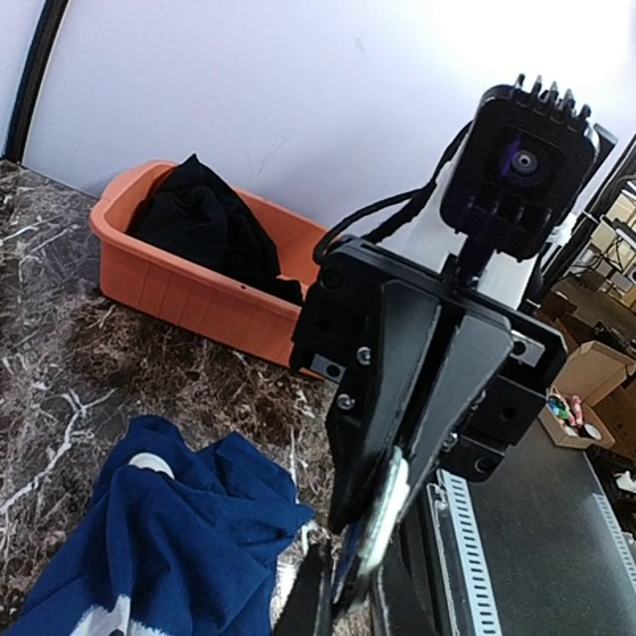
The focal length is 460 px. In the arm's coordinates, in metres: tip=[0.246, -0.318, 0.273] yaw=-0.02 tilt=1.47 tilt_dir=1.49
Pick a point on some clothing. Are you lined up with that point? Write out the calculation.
Clothing: at (171, 555)
Where the gripper would land if lowered vertically: (352, 560)
Offset right in the picture ≈ -0.020 m
Offset up in the picture ≈ 0.090 m
Picture right, in the arm's axes = (cos(yaw), sin(yaw)) = (cos(-0.02), sin(-0.02)) = (1.000, -0.020)
Picture up, in the arm's axes = (-sin(yaw), cos(yaw)) = (0.020, 1.000)
Move = offset right × picture right + offset up × picture up = -0.020 × (1.000, -0.020) + 0.090 × (0.020, 1.000) = (-0.018, 0.090) m
New position = tip + move = (0.246, -0.318) + (-0.018, 0.090) = (0.228, -0.228) m
Distance to move = √((-0.018)² + 0.090²) = 0.092 m
Lined up (within 0.02 m)? 0.092 ≥ 0.02, so no
